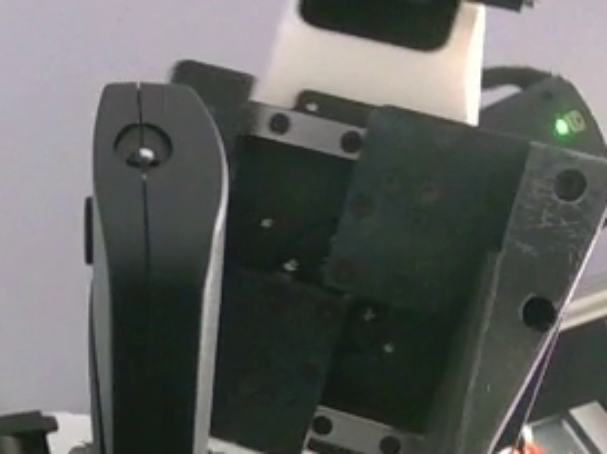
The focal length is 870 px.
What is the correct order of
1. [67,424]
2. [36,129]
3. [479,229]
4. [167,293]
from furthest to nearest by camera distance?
[36,129] > [67,424] > [479,229] > [167,293]

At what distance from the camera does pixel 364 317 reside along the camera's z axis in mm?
251

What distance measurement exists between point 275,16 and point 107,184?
66.4 centimetres

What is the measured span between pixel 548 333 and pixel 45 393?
2.397 ft

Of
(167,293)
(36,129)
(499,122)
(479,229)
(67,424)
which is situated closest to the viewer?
(167,293)

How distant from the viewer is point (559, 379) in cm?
107.0

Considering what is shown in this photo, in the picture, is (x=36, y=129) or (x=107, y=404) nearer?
(x=107, y=404)

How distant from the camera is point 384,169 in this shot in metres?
0.237

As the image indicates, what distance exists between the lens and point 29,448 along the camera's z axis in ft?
1.585

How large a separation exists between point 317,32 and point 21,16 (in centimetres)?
48.8

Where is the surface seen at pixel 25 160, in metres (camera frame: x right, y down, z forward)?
(-0.240, -0.058, 0.731)

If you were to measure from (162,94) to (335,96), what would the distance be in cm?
16.3

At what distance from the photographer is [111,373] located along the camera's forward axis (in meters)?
0.084

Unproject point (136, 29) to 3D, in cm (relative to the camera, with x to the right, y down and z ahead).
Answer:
(-13.6, -15.8, 70.4)

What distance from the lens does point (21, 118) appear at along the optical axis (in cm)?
71.2

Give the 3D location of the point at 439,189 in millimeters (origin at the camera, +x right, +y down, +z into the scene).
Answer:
(35, -9, 237)

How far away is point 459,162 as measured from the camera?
23.7 cm

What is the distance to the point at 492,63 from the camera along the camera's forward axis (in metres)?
0.786

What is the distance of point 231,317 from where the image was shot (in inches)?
9.58

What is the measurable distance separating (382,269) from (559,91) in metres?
0.109

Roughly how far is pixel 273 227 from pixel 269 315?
0.026m

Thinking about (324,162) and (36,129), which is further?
(36,129)

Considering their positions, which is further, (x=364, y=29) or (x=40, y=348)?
(x=40, y=348)
